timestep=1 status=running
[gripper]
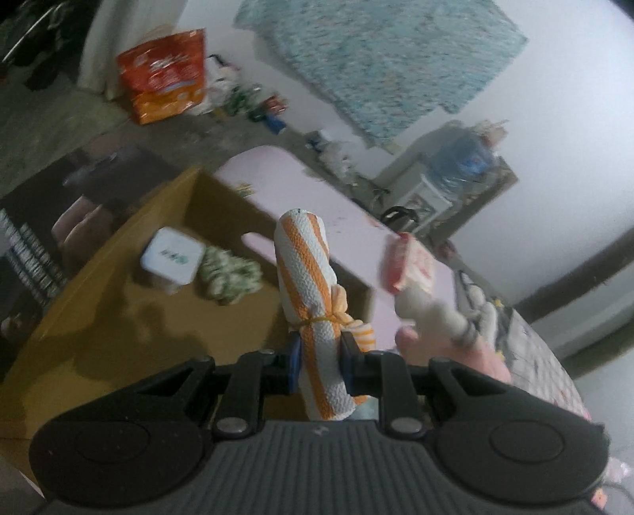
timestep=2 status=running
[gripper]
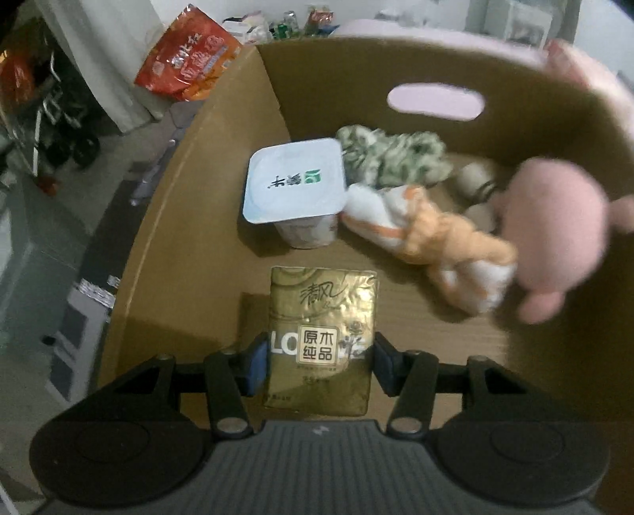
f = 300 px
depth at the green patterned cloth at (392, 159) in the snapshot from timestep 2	20.4 centimeters
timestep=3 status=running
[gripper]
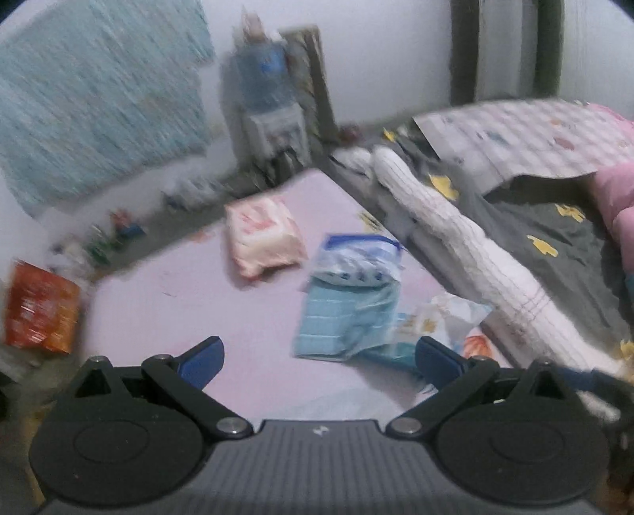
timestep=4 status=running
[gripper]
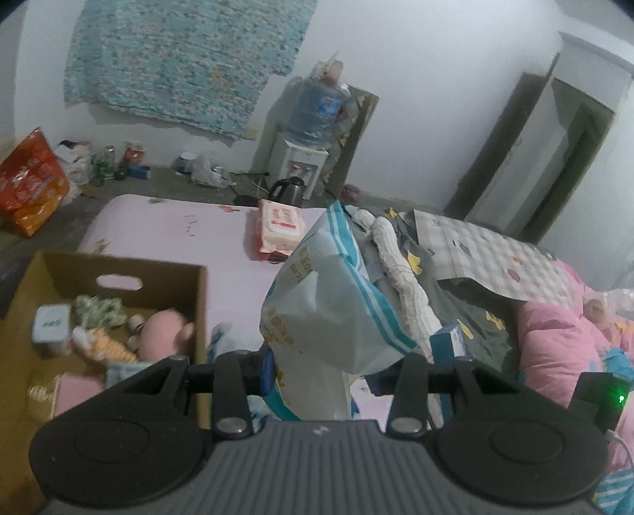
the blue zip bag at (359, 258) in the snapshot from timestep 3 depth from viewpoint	41.4 centimeters
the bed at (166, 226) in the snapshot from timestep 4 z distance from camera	60.6 centimeters
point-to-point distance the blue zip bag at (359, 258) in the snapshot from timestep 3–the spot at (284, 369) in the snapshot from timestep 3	18.4 centimeters
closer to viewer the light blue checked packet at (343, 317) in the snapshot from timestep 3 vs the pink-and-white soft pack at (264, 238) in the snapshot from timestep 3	The light blue checked packet
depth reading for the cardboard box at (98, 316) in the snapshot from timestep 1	25.4 centimeters
